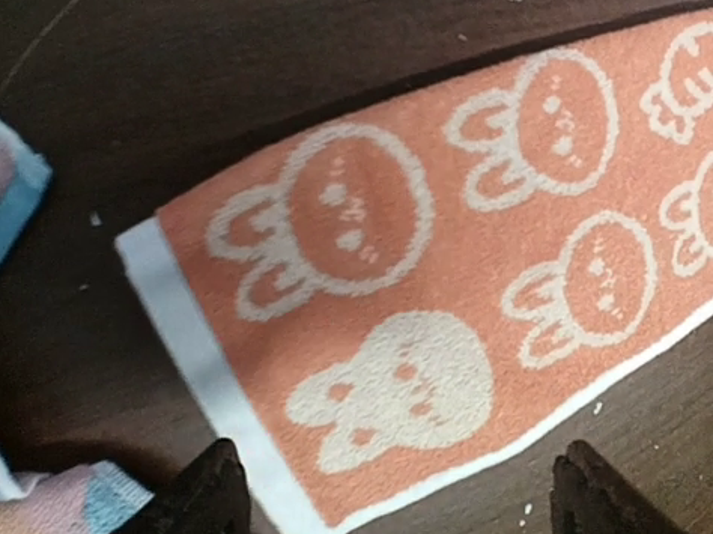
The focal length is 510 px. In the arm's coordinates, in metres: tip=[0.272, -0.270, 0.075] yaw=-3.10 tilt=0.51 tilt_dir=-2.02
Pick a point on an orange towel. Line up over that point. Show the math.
Orange towel: at (384, 301)
Where the gripper would land: (352, 382)
Error right in the image ≈ 0.010 m
Error up in the image ≈ 0.026 m
Image right, in the arm's axes = (cos(yaw), sin(yaw)) = (cos(-3.10), sin(-3.10)) = (-0.999, -0.042)
Image up, in the arm's axes = (-sin(yaw), cos(yaw)) = (0.042, -0.999)
Move = error right * image right + error up * image up = 0.010 * (-0.999, -0.042) + 0.026 * (0.042, -0.999) = (-0.009, -0.026) m
New position = tip + move = (0.272, -0.270) + (-0.009, -0.026) = (0.263, -0.296) m
Length of the move = sqrt((-0.009)^2 + (-0.026)^2) = 0.028 m
Already lined up (within 0.02 m)? 0.028 >= 0.02, so no
